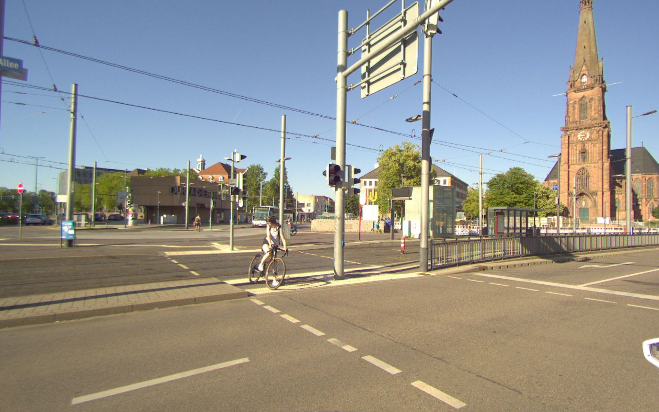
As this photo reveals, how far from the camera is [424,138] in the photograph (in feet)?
34.9

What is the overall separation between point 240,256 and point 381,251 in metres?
6.86

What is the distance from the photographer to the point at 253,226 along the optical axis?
41.5m

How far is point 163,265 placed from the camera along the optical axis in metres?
10.8

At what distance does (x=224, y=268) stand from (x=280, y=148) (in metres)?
10.3

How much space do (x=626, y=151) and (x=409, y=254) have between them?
59.6ft

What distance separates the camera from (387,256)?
14730 mm

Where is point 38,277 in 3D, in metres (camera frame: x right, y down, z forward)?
(-7.45, 1.69, 8.60)

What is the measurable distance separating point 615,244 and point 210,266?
2346 centimetres

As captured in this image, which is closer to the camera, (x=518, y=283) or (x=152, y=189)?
(x=518, y=283)

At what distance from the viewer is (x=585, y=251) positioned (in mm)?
17401

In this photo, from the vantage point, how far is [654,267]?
11.9 m

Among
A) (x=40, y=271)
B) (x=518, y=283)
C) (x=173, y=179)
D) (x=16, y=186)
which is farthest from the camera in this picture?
(x=173, y=179)

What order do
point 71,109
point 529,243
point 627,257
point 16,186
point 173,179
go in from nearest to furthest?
point 529,243
point 627,257
point 71,109
point 16,186
point 173,179

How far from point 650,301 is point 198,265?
37.5 ft

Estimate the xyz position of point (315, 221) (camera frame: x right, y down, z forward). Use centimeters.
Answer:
(-194, 151, 3918)

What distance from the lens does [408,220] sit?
28.2 meters

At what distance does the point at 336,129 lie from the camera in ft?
29.7

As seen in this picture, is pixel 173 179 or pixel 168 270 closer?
pixel 168 270

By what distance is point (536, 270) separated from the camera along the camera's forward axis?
10.5 meters

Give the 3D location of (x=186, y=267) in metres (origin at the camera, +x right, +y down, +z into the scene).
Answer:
(-4.58, 1.77, 10.60)

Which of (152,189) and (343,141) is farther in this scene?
(152,189)

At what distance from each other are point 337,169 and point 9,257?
11.6 m
